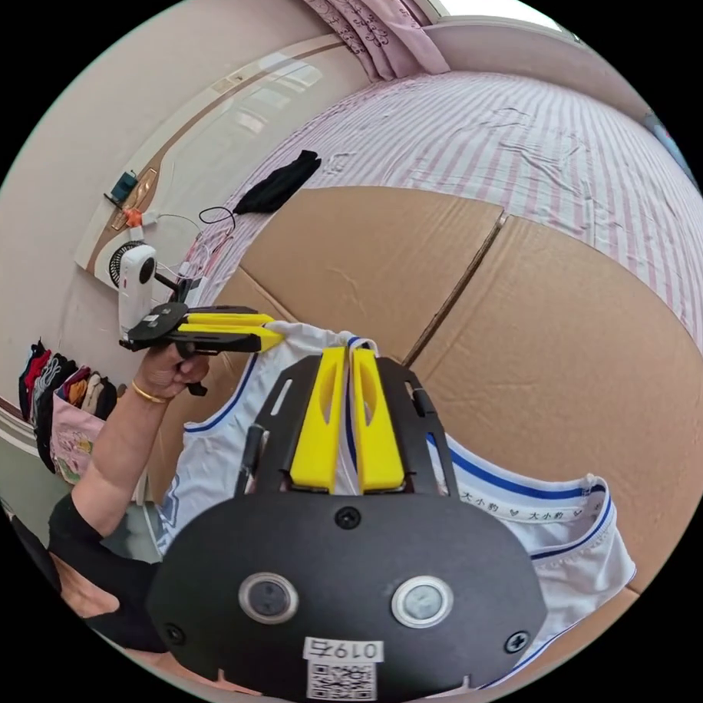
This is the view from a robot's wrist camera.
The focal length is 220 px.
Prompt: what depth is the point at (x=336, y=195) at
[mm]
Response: 365 millimeters.

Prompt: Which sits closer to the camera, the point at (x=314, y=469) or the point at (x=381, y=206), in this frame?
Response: The point at (x=314, y=469).

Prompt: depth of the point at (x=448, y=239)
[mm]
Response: 218 millimeters.

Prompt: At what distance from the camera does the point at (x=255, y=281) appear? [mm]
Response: 409 millimeters.

